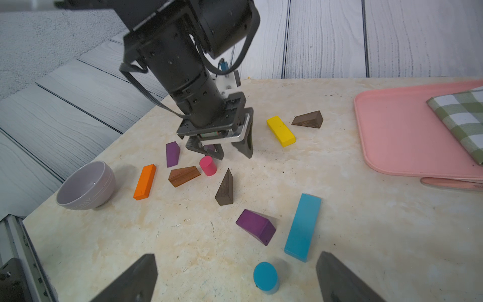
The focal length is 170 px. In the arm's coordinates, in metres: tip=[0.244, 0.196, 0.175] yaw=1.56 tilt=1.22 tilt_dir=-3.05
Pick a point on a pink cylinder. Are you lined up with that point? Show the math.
Pink cylinder: at (207, 164)
Going straight down, the gripper lands at: (272, 294)
Error right in the image ≈ -0.109 m
Error up in the image ≈ 0.208 m
Image right, in the arm's axes = (cos(yaw), sin(yaw)) = (cos(1.56), sin(1.56)) = (0.011, 1.000)
Image up, in the arm's axes = (-sin(yaw), cos(yaw)) = (-1.000, 0.011)
Move = error right × image right + error up × image up = -0.109 × (0.011, 1.000) + 0.208 × (-1.000, 0.011) = (-0.209, -0.107) m
Target = tip + move = (0.244, 0.196) + (-0.209, -0.107) = (0.035, 0.089) m
Distance to move = √((-0.209)² + (-0.107)²) = 0.235 m
Lined up (within 0.02 m)? 0.235 ≥ 0.02, so no
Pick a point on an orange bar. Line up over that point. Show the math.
Orange bar: at (143, 189)
Going straight down, the gripper lands at: (272, 294)
Error right in the image ≈ -0.268 m
Error up in the image ≈ 0.186 m
Image right, in the arm's axes = (cos(yaw), sin(yaw)) = (cos(1.56), sin(1.56)) = (0.011, 1.000)
Image up, in the arm's axes = (-sin(yaw), cos(yaw)) = (-1.000, 0.011)
Move = error right × image right + error up × image up = -0.268 × (0.011, 1.000) + 0.186 × (-1.000, 0.011) = (-0.189, -0.266) m
Target = tip + move = (0.244, 0.196) + (-0.189, -0.266) = (0.055, -0.070) m
Distance to move = √((-0.189)² + (-0.266)²) = 0.326 m
Already lined up (within 0.02 m)? 0.326 ≥ 0.02, so no
